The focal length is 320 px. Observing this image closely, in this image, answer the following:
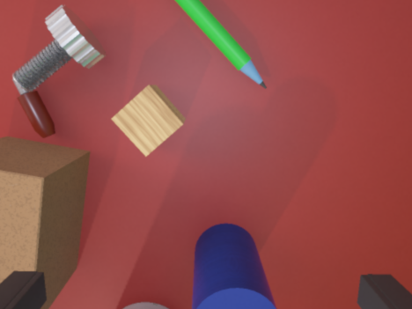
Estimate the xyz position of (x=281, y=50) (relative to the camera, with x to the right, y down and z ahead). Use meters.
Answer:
(0.053, -0.074, 0.227)

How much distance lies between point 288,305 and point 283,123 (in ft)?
0.51

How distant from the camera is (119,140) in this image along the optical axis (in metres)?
0.24

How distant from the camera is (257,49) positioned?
227mm

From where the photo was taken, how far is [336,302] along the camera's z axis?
0.27 m

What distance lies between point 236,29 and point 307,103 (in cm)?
7.4

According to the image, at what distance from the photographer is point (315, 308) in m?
0.27

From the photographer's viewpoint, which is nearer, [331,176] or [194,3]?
[194,3]

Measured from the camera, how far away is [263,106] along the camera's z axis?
23.5 centimetres

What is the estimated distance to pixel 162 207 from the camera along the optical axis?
0.25 metres

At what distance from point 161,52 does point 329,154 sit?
146 mm

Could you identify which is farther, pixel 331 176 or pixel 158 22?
pixel 331 176

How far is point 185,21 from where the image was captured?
0.22m

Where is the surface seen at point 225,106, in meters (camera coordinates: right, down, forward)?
(0.014, -0.035, 0.235)

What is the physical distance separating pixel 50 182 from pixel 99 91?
0.08m

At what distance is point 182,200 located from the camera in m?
0.25
